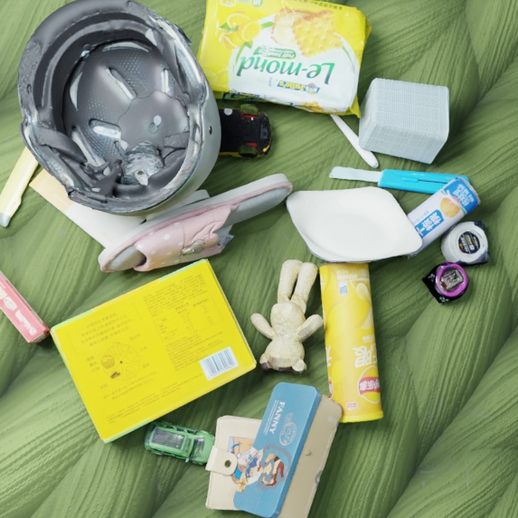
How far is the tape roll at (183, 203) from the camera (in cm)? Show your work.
Opposite edges: (145, 218), (207, 192)
Real span across the line of sight ≈ 8.8 cm
Apparent span = √((207 − 145)² + (218 − 192)²) = 67 px
Focal length ≈ 830 px
Depth = focal length × real span / apparent span = 830 × 8.8 / 67 = 109.0 cm
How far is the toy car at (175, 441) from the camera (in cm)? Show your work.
Opposite edges: (145, 434), (211, 450)
Real span across the line of sight ≈ 8.7 cm
Apparent span = √((211 − 145)² + (450 − 434)²) = 68 px
Depth = focal length × real span / apparent span = 830 × 8.7 / 68 = 106.2 cm
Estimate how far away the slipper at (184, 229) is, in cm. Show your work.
Opposite edges: (98, 261), (291, 191)
Real span across the line of sight ≈ 26.6 cm
Apparent span = √((291 − 98)² + (261 − 191)²) = 205 px
Depth = focal length × real span / apparent span = 830 × 26.6 / 205 = 107.7 cm
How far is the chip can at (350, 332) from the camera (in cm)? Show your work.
Opposite edges: (342, 263), (357, 421)
Real span across the line of sight ≈ 21.6 cm
Apparent span = √((357 − 342)² + (421 − 263)²) = 159 px
Depth = focal length × real span / apparent span = 830 × 21.6 / 159 = 112.8 cm
